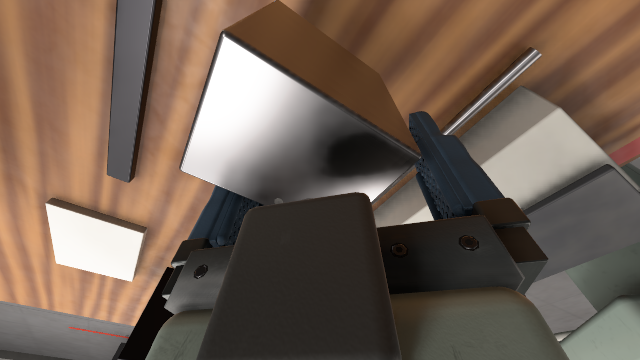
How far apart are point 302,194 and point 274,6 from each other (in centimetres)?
9.7

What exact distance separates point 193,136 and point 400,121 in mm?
86

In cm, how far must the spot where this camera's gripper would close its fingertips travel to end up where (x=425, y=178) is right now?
5.9

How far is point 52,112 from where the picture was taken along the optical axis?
0.807 ft

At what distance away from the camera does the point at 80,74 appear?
0.724ft

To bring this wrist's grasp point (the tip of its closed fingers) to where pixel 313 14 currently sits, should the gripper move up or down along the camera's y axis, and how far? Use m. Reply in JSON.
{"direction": "up", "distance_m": 0.108}

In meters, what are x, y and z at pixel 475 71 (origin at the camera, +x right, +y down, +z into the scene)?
(0.137, -0.096, 0.213)

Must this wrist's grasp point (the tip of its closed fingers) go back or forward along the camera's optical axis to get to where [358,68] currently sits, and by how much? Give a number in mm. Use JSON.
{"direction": "back", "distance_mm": 20}

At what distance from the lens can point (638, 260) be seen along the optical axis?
1.519 feet

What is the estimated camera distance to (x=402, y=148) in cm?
9.0

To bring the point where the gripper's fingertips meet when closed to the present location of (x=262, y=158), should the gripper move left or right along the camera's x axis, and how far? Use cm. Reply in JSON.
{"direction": "left", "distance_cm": 3.1}

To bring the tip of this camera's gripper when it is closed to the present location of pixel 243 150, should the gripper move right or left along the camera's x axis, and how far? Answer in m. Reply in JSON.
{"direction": "left", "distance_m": 0.037}

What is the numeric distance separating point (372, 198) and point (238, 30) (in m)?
0.079

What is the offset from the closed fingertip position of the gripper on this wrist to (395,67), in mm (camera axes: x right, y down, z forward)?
(58, -78, 55)

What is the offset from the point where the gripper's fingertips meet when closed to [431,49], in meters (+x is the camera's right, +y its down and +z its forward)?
(0.085, -0.088, 0.046)

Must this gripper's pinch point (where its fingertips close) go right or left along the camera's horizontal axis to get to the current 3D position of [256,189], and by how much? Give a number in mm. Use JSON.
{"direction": "left", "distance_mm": 36}

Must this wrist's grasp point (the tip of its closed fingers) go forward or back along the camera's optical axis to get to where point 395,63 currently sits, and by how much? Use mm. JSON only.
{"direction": "forward", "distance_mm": 53}

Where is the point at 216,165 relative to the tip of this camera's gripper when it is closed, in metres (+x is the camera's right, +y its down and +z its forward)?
(-0.050, 0.015, -0.060)

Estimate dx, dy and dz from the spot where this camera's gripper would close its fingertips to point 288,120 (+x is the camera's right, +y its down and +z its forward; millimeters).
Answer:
(-19, 0, -73)

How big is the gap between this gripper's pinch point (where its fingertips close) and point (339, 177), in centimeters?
6.0
